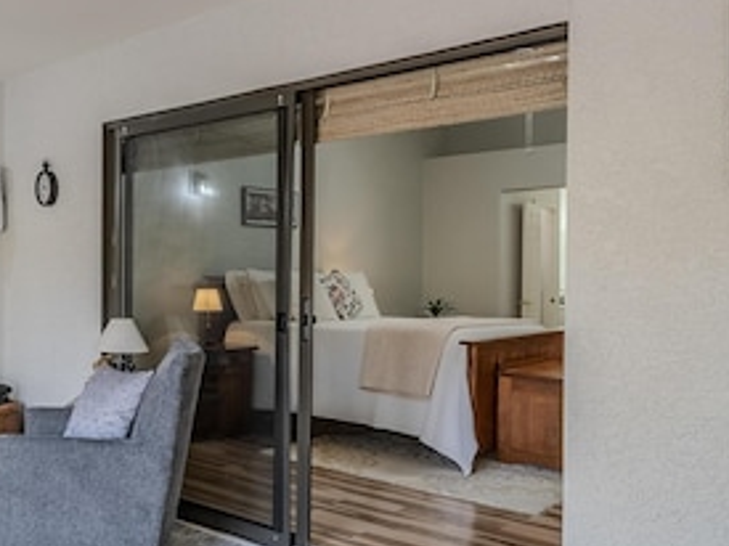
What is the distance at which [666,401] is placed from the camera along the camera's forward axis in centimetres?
262

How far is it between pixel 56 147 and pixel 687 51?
3.31 metres

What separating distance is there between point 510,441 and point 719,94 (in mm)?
3035

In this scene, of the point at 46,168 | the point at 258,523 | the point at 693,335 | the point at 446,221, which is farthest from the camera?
the point at 446,221

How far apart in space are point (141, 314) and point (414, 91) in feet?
6.21

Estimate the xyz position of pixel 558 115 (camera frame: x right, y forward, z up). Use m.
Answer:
(1.55, 7.29, 1.32)

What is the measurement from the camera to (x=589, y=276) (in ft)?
9.04

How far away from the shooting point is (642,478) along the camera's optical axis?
2656 millimetres

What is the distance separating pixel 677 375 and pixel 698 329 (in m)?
0.15

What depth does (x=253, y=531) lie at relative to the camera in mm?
3638

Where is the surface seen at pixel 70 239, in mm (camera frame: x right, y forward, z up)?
(-1695, 4428, 192)

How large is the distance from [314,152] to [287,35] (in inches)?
20.2

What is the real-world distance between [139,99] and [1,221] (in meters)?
1.38

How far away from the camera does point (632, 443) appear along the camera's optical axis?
2.68 meters

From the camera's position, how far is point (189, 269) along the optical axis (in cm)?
395

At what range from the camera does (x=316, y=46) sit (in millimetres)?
3404

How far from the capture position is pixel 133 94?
13.4ft

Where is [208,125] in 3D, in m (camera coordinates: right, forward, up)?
(-0.77, 3.84, 0.71)

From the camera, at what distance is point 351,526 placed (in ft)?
12.7

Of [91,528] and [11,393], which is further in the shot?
[11,393]

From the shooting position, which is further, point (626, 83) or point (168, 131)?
point (168, 131)

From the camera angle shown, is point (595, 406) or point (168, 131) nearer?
point (595, 406)

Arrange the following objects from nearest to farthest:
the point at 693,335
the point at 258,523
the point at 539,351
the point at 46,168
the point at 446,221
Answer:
the point at 693,335 → the point at 258,523 → the point at 46,168 → the point at 539,351 → the point at 446,221
